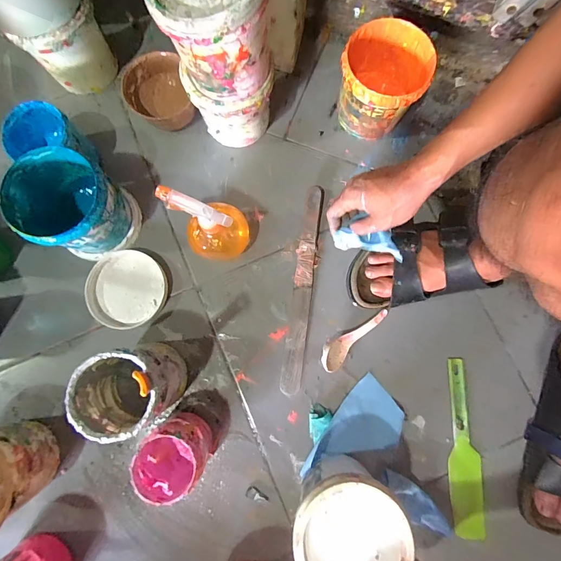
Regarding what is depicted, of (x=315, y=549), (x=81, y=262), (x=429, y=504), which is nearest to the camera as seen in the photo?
(x=315, y=549)

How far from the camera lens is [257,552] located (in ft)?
1.651

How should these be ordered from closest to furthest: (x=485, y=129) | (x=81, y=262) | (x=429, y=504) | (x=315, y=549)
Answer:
(x=485, y=129) < (x=315, y=549) < (x=429, y=504) < (x=81, y=262)

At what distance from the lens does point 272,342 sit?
0.536 metres

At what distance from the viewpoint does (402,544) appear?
0.388m

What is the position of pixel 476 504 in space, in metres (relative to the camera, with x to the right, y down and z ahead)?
(0.281, 0.319, 0.510)

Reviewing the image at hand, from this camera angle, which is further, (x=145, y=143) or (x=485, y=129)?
(x=145, y=143)

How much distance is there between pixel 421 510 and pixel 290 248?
0.413 metres

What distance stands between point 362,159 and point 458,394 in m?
0.396

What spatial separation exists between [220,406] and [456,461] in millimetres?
353

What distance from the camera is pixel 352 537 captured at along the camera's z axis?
0.393 meters

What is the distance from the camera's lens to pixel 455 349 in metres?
0.543

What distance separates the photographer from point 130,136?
1.888 feet

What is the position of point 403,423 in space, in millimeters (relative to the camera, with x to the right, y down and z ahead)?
(181, 208, 518)

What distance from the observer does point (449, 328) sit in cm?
54.7

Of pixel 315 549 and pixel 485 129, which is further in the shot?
pixel 315 549

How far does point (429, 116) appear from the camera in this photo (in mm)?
546

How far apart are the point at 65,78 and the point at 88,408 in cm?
53.1

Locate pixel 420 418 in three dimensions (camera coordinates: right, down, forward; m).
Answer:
(0.208, 0.202, 0.522)

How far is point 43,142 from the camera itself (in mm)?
512

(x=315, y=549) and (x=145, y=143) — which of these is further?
(x=145, y=143)

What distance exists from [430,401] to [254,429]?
268mm

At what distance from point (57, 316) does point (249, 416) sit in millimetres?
336
